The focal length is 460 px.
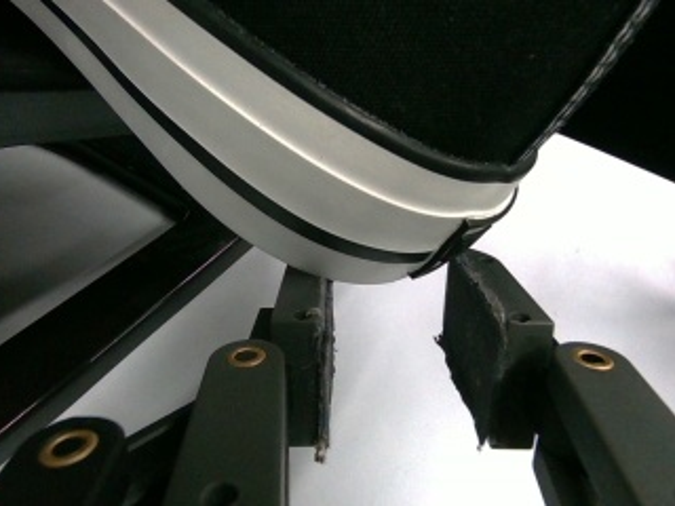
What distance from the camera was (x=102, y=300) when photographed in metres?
0.181

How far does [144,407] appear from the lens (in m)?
0.165

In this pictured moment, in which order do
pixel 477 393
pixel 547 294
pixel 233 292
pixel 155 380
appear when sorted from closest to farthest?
1. pixel 477 393
2. pixel 155 380
3. pixel 233 292
4. pixel 547 294

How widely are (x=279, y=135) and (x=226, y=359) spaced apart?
0.040m

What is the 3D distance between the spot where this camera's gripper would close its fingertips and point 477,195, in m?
0.032

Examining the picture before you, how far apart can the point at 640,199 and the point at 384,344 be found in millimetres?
270

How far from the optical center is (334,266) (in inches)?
3.42

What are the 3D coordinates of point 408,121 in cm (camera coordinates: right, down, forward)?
(1.3, -2.3, 8.1)

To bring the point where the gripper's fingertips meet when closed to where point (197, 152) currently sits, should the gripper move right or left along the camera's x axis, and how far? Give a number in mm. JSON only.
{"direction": "left", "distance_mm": 41}

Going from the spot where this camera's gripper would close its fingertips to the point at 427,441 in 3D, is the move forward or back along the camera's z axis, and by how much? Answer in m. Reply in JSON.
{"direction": "forward", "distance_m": 0.065}

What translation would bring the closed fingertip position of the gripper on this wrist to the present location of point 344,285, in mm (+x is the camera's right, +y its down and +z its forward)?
(-9, 8, 112)

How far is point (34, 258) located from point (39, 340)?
0.051m

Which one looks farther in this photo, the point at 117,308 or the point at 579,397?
the point at 117,308

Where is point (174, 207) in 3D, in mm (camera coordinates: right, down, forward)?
(-82, -23, 233)

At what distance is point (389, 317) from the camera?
0.218 m

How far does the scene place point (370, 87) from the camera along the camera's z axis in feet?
0.257

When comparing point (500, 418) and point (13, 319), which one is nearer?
point (500, 418)

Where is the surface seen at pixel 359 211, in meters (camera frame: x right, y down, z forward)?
(0.004, -0.008, 0.090)

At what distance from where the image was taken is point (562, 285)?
25.8cm

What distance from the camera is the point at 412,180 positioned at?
0.281 feet

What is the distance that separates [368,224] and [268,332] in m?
0.029

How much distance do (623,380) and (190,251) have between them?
0.591ft

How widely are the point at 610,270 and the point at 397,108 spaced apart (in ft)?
0.843

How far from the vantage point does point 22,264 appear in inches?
7.71

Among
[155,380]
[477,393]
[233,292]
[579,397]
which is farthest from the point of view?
[233,292]

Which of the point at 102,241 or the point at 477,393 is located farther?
the point at 102,241

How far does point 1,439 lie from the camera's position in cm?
14.3
